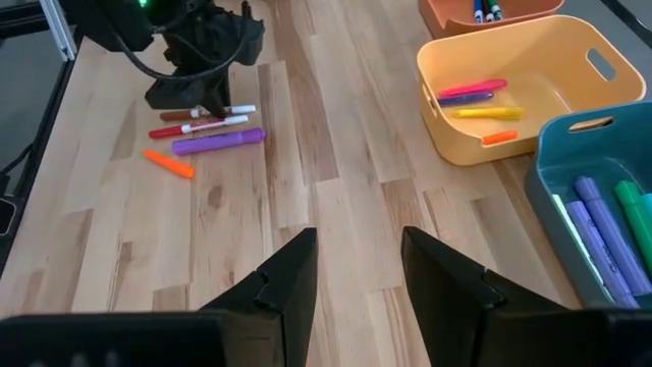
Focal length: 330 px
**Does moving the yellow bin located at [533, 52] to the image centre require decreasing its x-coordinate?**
Yes

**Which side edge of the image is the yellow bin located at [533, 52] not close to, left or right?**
Left

